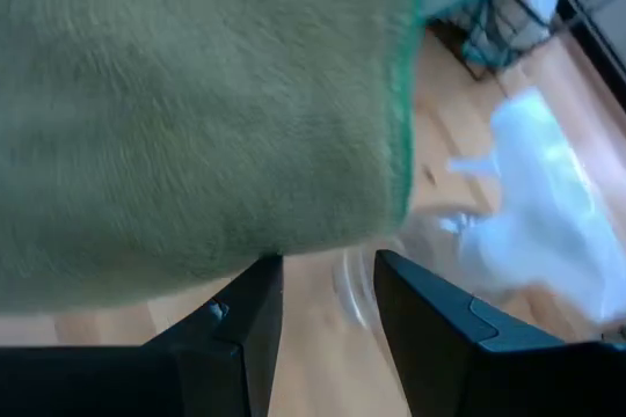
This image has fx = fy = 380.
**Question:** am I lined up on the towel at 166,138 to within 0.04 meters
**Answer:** no

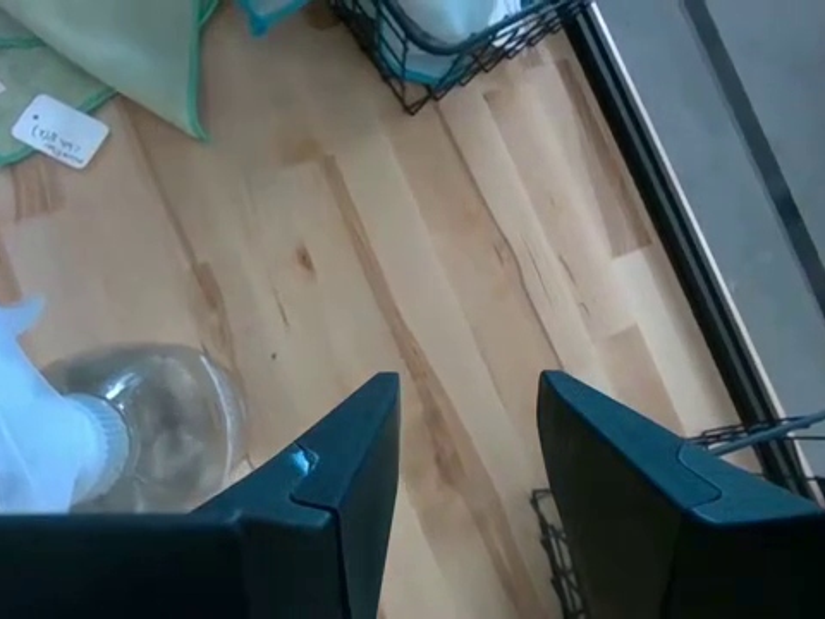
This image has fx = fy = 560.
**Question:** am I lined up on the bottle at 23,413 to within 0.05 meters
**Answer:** no

